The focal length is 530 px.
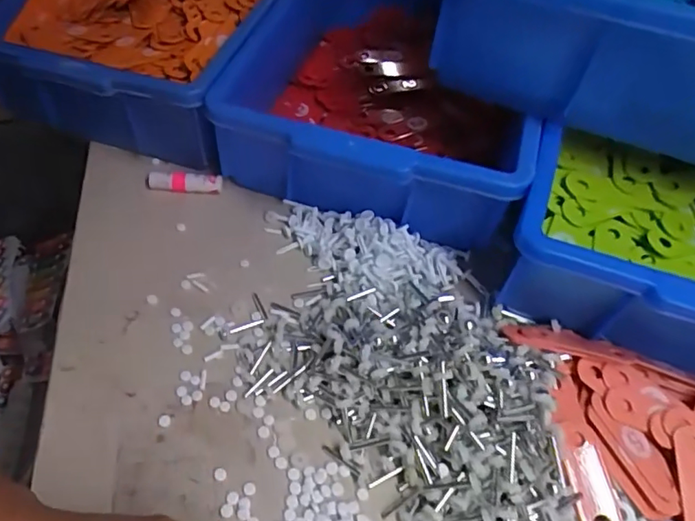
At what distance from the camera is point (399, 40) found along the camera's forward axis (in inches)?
23.62

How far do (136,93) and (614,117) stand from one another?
35.2 centimetres

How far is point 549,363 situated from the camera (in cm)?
38.2

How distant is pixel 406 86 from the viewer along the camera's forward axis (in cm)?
56.1

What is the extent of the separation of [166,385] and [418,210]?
0.23 m

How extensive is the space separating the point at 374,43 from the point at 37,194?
2.667ft

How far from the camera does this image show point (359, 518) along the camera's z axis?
1.086 feet

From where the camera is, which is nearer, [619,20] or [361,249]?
[619,20]

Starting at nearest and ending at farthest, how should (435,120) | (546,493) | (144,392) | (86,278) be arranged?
(546,493)
(144,392)
(86,278)
(435,120)

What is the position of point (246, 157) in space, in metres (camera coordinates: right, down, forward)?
(-0.086, -0.086, 0.433)

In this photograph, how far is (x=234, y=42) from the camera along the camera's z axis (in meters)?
0.44

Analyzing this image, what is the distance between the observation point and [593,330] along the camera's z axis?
40.3 centimetres

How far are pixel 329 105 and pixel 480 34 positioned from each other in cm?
19.6

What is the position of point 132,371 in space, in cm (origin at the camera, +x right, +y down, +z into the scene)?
(-15.5, 8.0, 36.5)

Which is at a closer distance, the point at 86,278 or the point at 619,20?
the point at 619,20

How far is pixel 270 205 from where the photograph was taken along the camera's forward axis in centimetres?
47.1

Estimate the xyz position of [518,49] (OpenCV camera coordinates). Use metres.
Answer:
(0.113, -0.143, 0.375)

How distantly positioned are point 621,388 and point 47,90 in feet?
1.64

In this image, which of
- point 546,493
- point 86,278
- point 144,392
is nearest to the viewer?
point 546,493

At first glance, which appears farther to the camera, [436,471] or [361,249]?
[361,249]

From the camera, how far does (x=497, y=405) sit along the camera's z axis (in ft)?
1.14

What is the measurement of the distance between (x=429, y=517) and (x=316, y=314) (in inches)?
5.93

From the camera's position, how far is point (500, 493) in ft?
1.08
